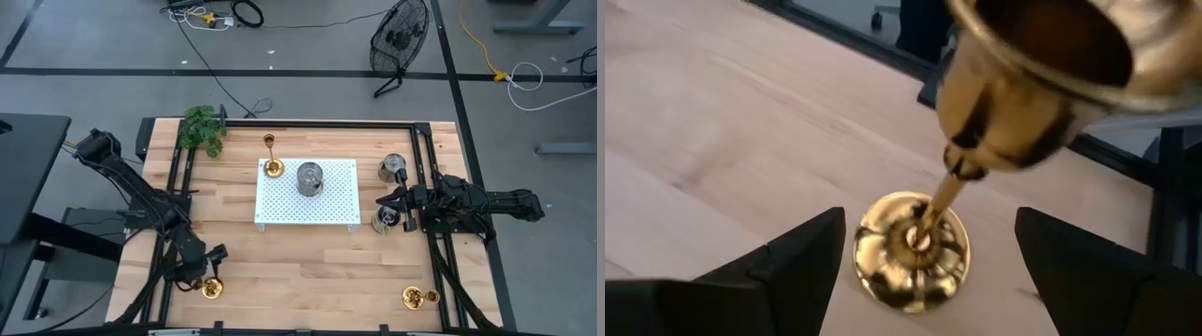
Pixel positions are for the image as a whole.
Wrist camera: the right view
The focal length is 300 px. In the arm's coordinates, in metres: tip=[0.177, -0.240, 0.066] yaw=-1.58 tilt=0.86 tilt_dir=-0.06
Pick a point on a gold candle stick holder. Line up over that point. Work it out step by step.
Gold candle stick holder: pixel (911, 250)
Going straight down, the gripper lands at: (919, 263)
Error right in the picture ≈ -0.004 m
Error up in the picture ≈ 0.006 m
Picture right, in the arm's axes = (cos(yaw), sin(yaw)) = (cos(-1.58), sin(-1.58)) = (-0.009, -1.000)
Picture up, in the arm's axes = (-sin(yaw), cos(yaw)) = (1.000, -0.009)
Move = error right × picture right + error up × picture up = -0.004 × (-0.009, -1.000) + 0.006 × (1.000, -0.009) = (0.006, 0.004) m
Goal = tip + move = (0.177, -0.240) + (0.006, 0.004) = (0.183, -0.236) m
Distance to move = √(0.006² + 0.004²) = 0.007 m
Lined up already (within 0.02 m)? 0.007 < 0.02, so yes
